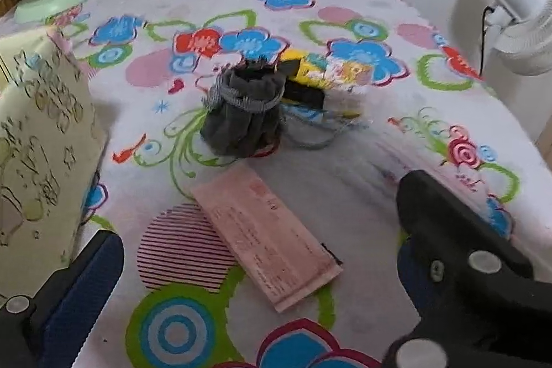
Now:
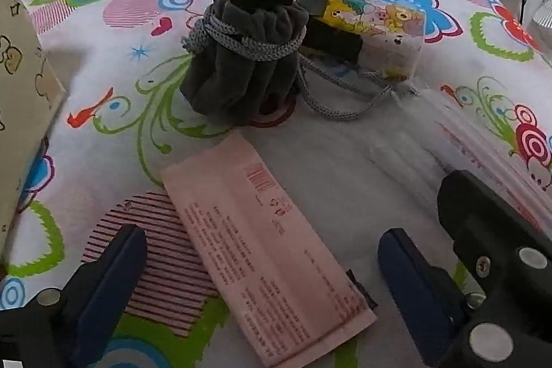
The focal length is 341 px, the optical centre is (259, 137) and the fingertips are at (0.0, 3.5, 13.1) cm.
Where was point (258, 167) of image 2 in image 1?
[257, 182]
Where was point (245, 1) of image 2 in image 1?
[244, 74]
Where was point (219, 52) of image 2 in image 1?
[227, 108]
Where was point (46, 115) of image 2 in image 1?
[97, 154]
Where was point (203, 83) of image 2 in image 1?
[216, 130]
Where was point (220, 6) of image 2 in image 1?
[227, 77]
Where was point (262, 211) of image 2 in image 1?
[262, 208]
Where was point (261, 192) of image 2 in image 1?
[260, 197]
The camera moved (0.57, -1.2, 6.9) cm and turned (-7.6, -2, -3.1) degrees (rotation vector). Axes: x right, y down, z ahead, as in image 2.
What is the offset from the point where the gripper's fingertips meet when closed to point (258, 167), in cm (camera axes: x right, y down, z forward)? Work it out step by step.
In image 1: (257, 182)
Lens distortion: small
Corrected for the turn = (257, 182) rotated by (7.6, 2, 3.1) degrees = (268, 137)
Shift in y = 137 - 167 = -30 px
Pixels from centre = 137 - 137 = 0 px
Depth = (focal length * move down - pixels from centre * move ahead) / shift = (341 * (-1.2) - 0 * 6.9) / (-30) = (-409.2 - 0) / (-30) = -409.2 / (-30) = 13.6 cm
Right of the camera = (x - centre x) * depth / focal length = (258 - 259) * 13.6 / 341 = 0.0 cm
Down from the camera = (y - centre y) * depth / focal length = (167 - 137) * 13.6 / 341 = 1.2 cm
From the fingertips = (right, down, depth) - fingertips = (0.0, 1.2, 13.6) - (0.0, 3.5, 13.1) = (0.0, -2.3, 0.5) cm
Would the fingertips close on that exact spot? no
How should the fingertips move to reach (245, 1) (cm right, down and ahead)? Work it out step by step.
In image 1: (244, 74)
Lens distortion: too large to triangulate
Depth by eye: about 12.1 cm
Right of the camera: about -0.5 cm
Down from the camera: about -5.1 cm
From the fingertips = (right, down, depth) - fingertips = (-0.5, -5.1, 12.1) - (0.0, 3.5, 13.1) = (-0.5, -8.6, -1.0) cm
Would the fingertips close on that exact spot? no
